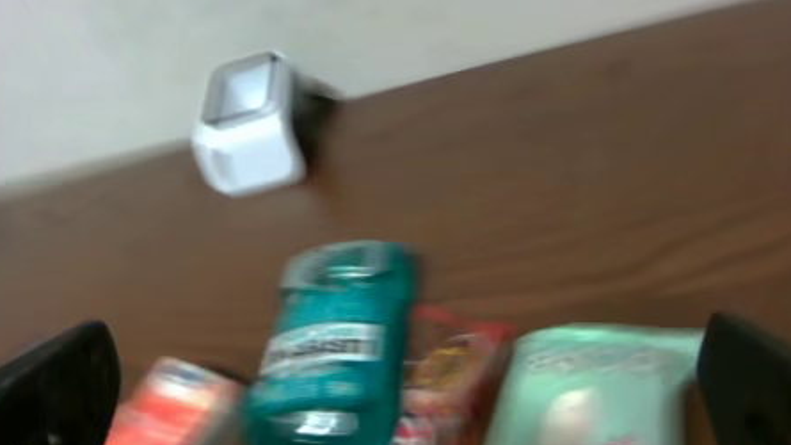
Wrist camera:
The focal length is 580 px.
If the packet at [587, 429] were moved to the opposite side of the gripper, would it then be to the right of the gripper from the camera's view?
No
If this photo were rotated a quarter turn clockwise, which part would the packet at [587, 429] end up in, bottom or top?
Bottom
